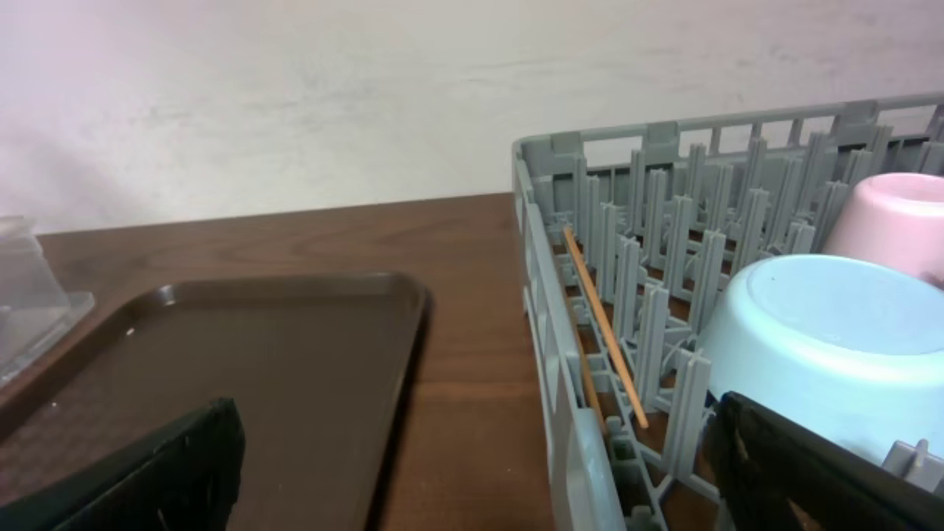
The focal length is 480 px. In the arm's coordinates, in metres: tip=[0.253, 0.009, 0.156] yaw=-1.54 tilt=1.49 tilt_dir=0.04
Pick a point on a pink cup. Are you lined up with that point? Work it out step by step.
Pink cup: at (887, 233)
Going straight down, the gripper lands: below the picture
Offset right in the picture ≈ 0.232 m
Offset up in the picture ≈ 0.182 m
Picture right, in the arm's axes = (cos(yaw), sin(yaw)) = (cos(-1.54), sin(-1.54)) = (0.031, -1.000)
Picture up, in the arm's axes = (-sin(yaw), cos(yaw)) = (1.000, 0.031)
Move = offset right · picture right + offset up · picture up = 0.232 · (0.031, -1.000) + 0.182 · (1.000, 0.031) = (0.189, -0.226) m
New position = tip + move = (0.253, 0.009) + (0.189, -0.226) = (0.442, -0.217) m
Length of the move = √(0.189² + (-0.226)²) = 0.295 m
Lined up (within 0.02 m)? 0.295 ≥ 0.02, so no
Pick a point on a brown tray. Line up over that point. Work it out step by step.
Brown tray: at (297, 344)
Going straight down, the gripper lands: below the picture
Offset right in the picture ≈ -0.166 m
Offset up in the picture ≈ 0.246 m
Picture right, in the arm's axes = (cos(yaw), sin(yaw)) = (cos(-1.54), sin(-1.54)) = (0.031, -1.000)
Picture up, in the arm's axes = (-sin(yaw), cos(yaw)) = (1.000, 0.031)
Move = offset right · picture right + offset up · picture up = -0.166 · (0.031, -1.000) + 0.246 · (1.000, 0.031) = (0.241, 0.174) m
New position = tip + move = (0.253, 0.009) + (0.241, 0.174) = (0.494, 0.183) m
Length of the move = √(0.241² + 0.174²) = 0.297 m
Already lined up (within 0.02 m)? 0.297 ≥ 0.02, so no
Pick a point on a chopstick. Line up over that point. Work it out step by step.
Chopstick: at (614, 348)
Going straight down, the gripper lands: below the picture
Offset right in the picture ≈ 0.078 m
Offset up in the picture ≈ 0.187 m
Picture right, in the arm's axes = (cos(yaw), sin(yaw)) = (cos(-1.54), sin(-1.54)) = (0.031, -1.000)
Picture up, in the arm's axes = (-sin(yaw), cos(yaw)) = (1.000, 0.031)
Move = offset right · picture right + offset up · picture up = 0.078 · (0.031, -1.000) + 0.187 · (1.000, 0.031) = (0.189, -0.072) m
New position = tip + move = (0.253, 0.009) + (0.189, -0.072) = (0.442, -0.063) m
Length of the move = √(0.189² + (-0.072)²) = 0.202 m
Already lined up (within 0.02 m)? 0.202 ≥ 0.02, so no
